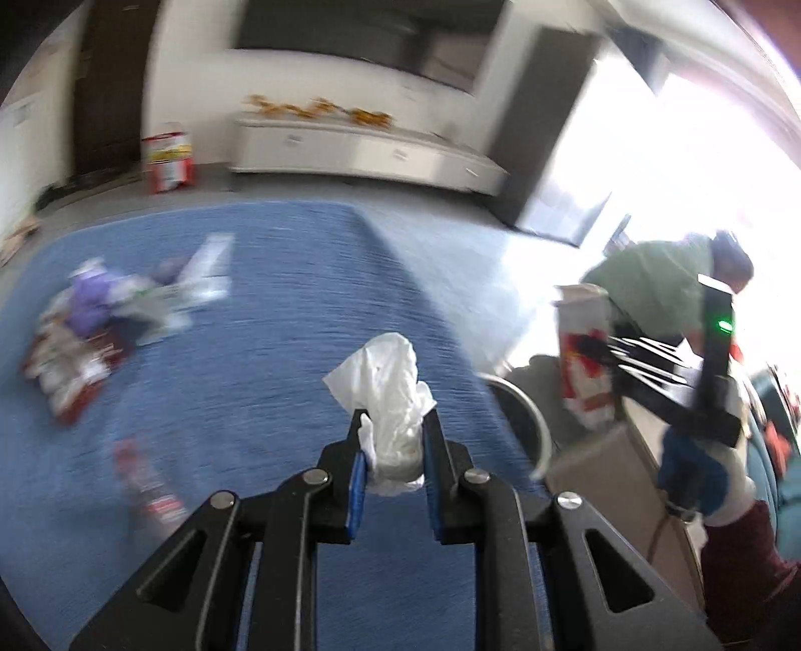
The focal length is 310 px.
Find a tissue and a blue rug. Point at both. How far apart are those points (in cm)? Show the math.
Tissue: at (376, 380), depth: about 11.6 cm
Blue rug: at (226, 403), depth: about 20.2 cm
Difference in the image plane: about 12.5 cm
Depth difference = 20.2 - 11.6 = 8.6 cm
Total distance = sqrt(difference in the image plane^2 + depth difference^2) = sqrt(12.5^2 + 8.6^2) = 15.2 cm
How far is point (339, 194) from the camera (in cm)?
155.9
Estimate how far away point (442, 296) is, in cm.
116.7
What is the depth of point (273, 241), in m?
0.344
